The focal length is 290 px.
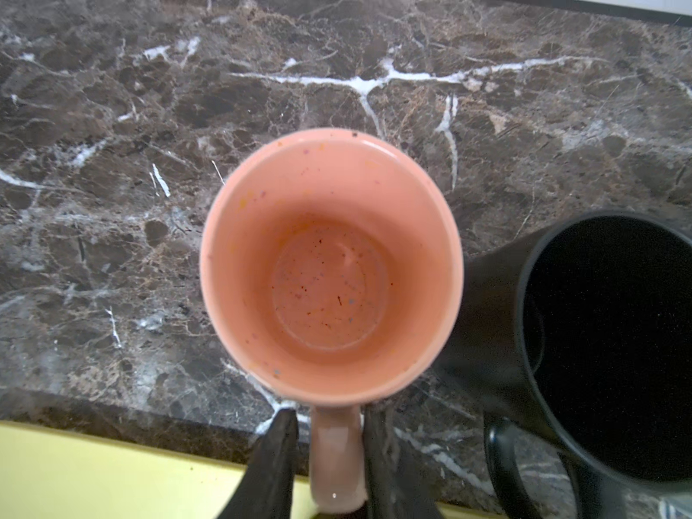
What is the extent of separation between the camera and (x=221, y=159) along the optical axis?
20.2cm

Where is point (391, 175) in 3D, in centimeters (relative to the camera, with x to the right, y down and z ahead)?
(1.7, -3.0, 11.0)

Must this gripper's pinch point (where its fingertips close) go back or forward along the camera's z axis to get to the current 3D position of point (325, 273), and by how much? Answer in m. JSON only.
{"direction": "forward", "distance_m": 0.055}

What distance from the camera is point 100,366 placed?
17.1 cm

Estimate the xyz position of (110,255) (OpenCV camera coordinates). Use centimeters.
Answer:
(-15.7, -0.3, 18.4)

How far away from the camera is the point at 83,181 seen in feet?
0.630

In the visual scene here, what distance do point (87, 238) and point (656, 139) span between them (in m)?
0.411

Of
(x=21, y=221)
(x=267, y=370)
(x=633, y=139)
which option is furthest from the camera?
(x=633, y=139)

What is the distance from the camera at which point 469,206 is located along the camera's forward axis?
0.678ft

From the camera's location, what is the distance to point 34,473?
15.5 cm

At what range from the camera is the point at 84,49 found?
0.211m

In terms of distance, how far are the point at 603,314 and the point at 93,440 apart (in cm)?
27.9

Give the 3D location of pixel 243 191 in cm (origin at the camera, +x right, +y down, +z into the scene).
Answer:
(-3.8, -2.3, 10.4)

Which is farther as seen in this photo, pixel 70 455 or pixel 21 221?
pixel 21 221

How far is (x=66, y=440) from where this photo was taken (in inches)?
6.27

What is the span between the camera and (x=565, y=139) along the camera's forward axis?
222 millimetres

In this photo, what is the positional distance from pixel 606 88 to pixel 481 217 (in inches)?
5.73

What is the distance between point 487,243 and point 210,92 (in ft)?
0.737

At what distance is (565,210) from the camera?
21.1 cm

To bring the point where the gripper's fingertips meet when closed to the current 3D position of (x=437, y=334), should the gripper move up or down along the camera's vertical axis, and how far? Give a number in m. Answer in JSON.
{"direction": "up", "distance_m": 0.027}

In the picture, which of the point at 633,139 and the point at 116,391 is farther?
the point at 633,139

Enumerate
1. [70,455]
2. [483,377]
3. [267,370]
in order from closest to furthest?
[267,370] < [483,377] < [70,455]

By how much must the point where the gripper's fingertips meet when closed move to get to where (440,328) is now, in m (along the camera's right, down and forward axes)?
(0.037, -0.028, 0.003)

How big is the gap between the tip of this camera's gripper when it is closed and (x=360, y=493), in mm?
24

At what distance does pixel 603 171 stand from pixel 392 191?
0.200 metres

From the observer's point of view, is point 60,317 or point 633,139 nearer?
point 60,317

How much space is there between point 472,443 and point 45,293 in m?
0.283
